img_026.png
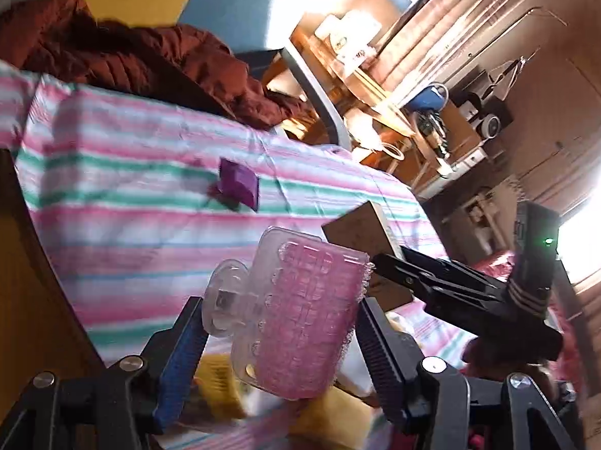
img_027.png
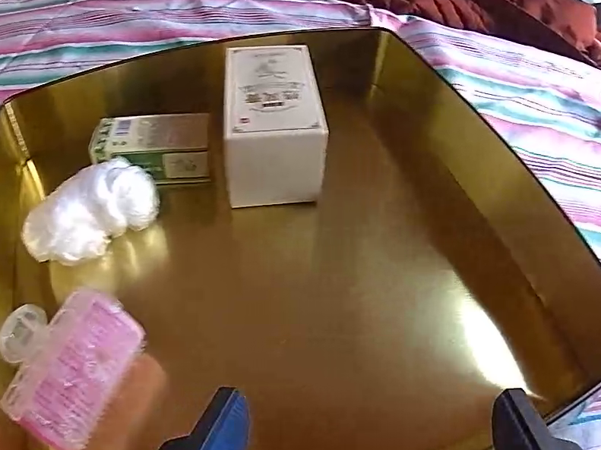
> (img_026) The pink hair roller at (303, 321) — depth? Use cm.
The distance from the camera to the pink hair roller at (303, 321) comes out to 10.6 cm.
